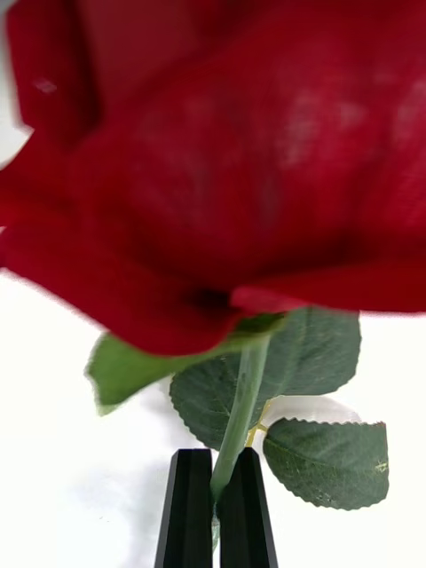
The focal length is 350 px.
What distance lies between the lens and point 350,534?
150mm

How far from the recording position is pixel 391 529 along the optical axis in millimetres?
151

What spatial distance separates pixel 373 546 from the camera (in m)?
0.154

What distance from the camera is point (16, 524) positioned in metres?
0.131
